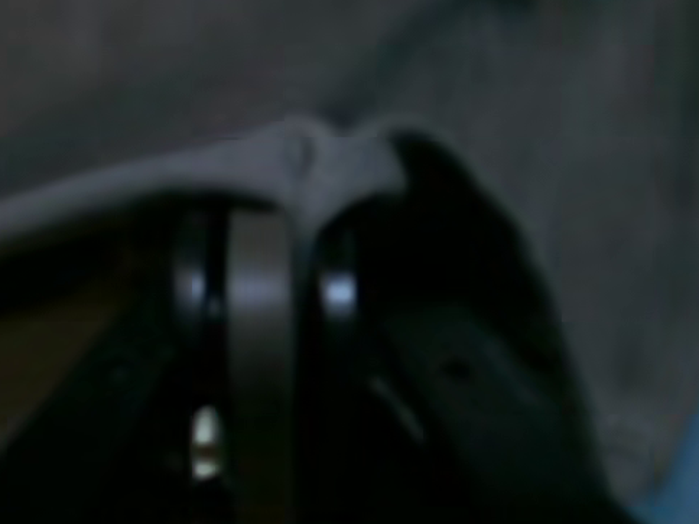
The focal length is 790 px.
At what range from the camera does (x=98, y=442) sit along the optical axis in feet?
0.23

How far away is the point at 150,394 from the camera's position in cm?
7.6

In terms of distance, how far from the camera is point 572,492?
0.216ft

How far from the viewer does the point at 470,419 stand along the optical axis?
2.94 inches

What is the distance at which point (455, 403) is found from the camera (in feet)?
0.25

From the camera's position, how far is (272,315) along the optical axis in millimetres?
89

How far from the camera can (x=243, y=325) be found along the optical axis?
3.48 inches
